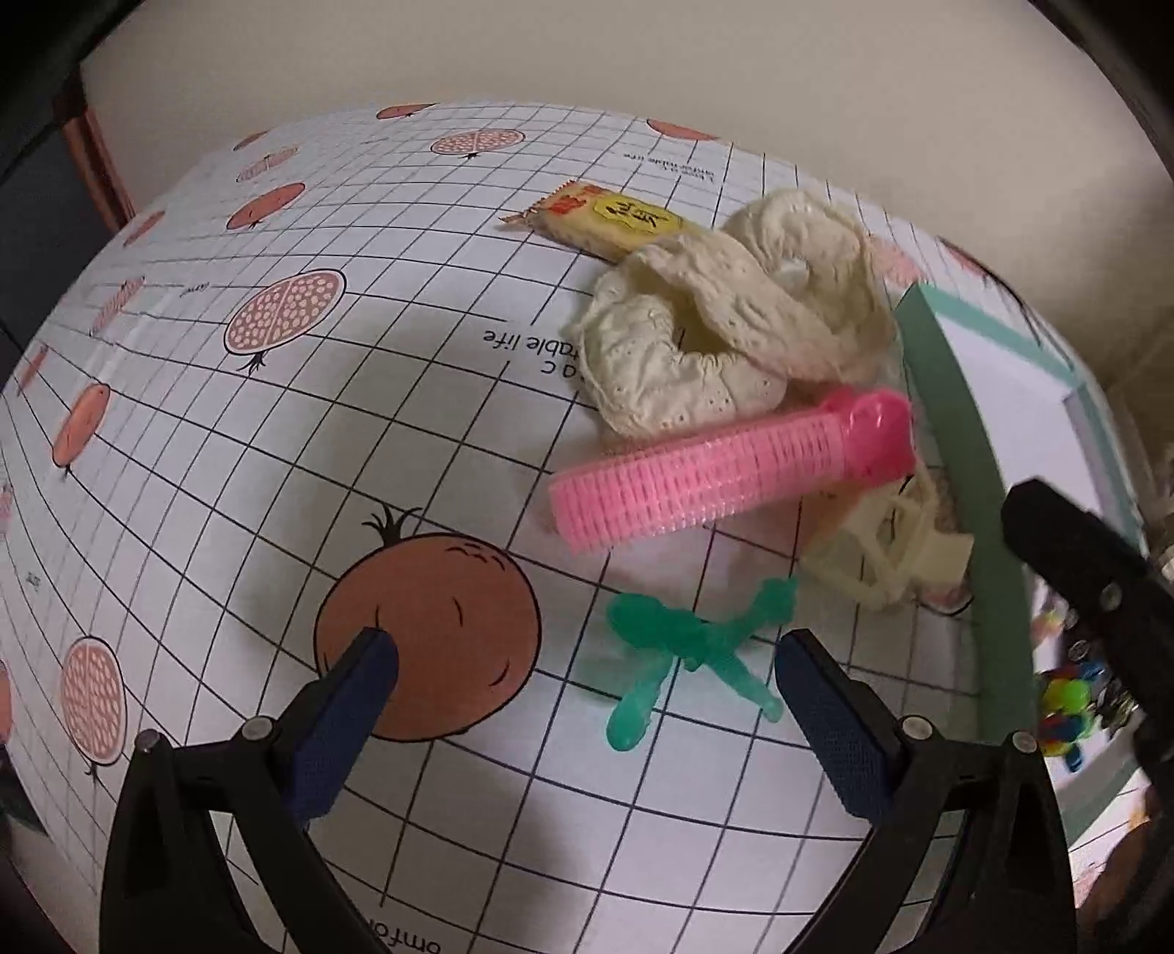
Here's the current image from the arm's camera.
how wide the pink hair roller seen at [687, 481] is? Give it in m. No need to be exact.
about 0.02 meters
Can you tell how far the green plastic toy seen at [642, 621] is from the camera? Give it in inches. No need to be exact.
about 5 inches
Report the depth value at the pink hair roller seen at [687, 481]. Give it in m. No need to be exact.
about 0.11 meters
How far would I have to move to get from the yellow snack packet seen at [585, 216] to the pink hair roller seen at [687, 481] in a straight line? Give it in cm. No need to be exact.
about 14 centimeters
